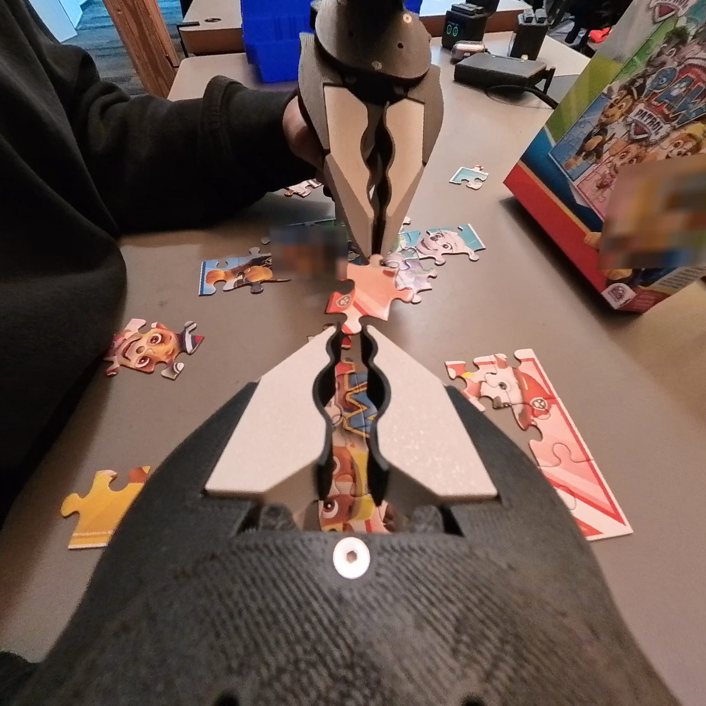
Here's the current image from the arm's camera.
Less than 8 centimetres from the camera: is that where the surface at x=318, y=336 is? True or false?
False.
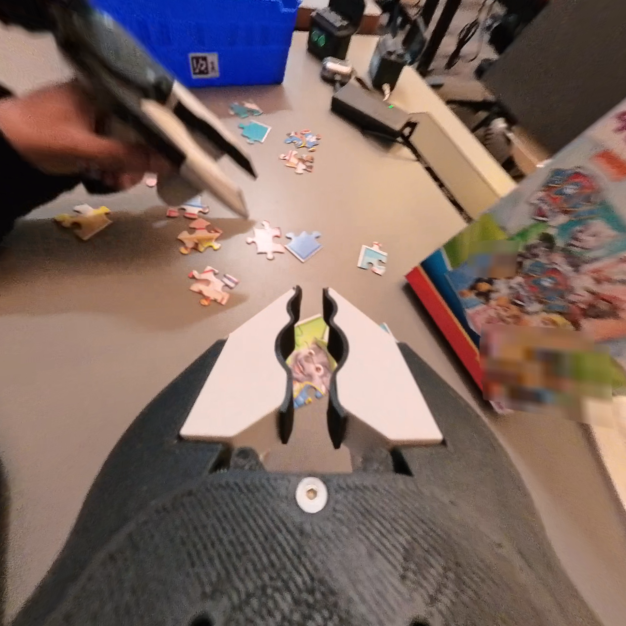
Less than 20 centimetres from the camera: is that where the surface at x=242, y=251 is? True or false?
False.
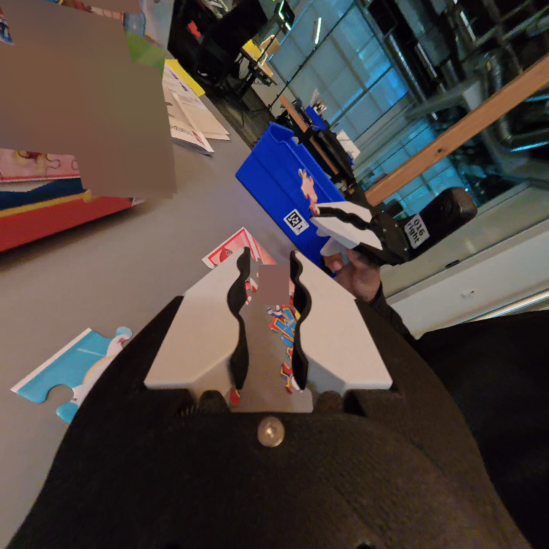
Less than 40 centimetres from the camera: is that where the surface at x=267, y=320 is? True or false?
True.
